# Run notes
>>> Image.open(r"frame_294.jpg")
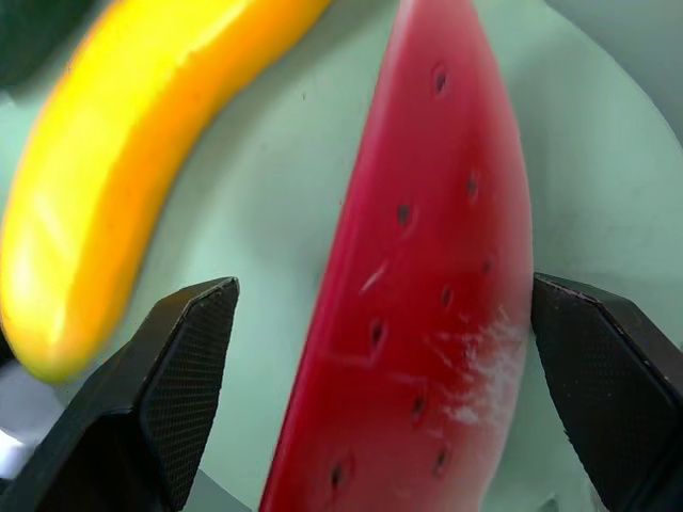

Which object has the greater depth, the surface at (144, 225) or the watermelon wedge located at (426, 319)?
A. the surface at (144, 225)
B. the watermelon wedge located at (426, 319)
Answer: A.
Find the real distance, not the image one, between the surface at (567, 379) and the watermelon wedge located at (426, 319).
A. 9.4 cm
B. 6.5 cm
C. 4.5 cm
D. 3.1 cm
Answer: D.
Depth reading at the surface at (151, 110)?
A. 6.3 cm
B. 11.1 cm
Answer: B.
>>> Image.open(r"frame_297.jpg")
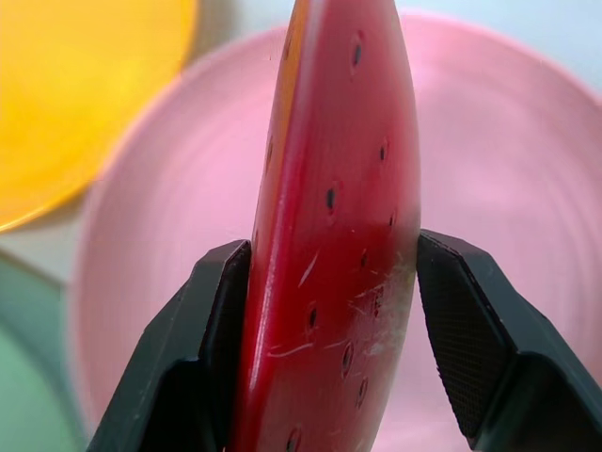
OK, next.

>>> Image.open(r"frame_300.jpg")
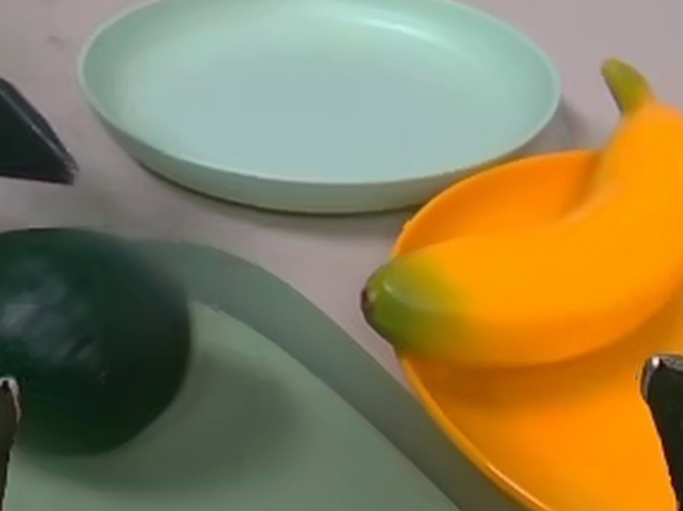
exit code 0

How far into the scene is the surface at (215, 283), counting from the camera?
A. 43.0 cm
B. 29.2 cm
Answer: B.
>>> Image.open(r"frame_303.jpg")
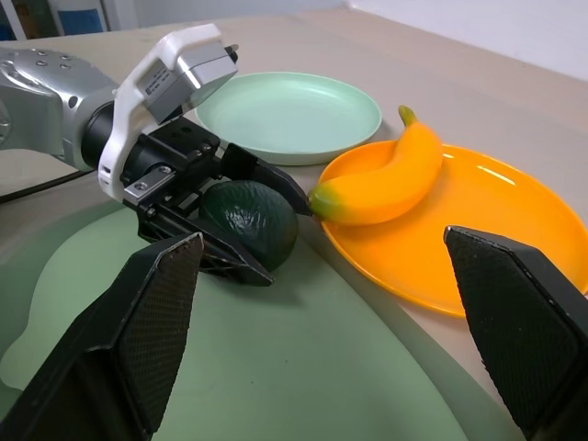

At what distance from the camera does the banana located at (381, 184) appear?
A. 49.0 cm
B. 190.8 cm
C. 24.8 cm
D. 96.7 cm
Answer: C.
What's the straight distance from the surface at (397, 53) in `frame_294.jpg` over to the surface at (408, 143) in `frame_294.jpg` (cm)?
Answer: 1.4 cm
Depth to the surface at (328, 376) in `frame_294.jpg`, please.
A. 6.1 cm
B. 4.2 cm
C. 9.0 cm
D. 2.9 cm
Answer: A.
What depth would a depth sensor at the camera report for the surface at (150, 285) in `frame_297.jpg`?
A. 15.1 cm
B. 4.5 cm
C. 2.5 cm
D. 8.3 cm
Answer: A.
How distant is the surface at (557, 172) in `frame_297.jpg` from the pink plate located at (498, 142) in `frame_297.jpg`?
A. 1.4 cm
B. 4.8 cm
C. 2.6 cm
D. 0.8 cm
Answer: C.
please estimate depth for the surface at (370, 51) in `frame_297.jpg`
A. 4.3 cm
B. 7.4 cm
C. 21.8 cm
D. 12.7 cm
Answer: B.
